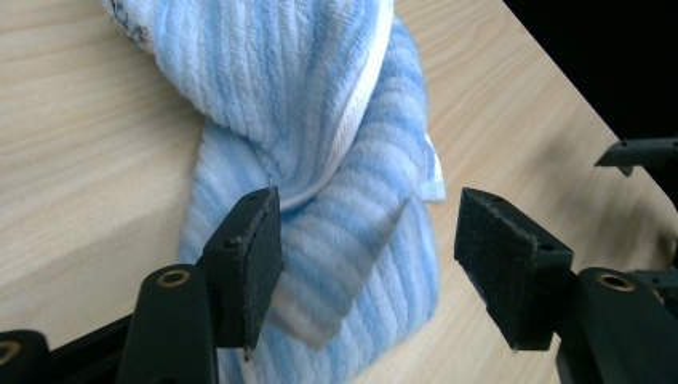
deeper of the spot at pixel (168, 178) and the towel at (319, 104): spot at pixel (168, 178)
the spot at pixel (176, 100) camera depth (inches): 6.6
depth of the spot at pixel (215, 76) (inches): 5.0
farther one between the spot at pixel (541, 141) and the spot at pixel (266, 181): spot at pixel (541, 141)
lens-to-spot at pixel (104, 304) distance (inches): 5.0
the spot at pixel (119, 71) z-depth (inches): 6.3
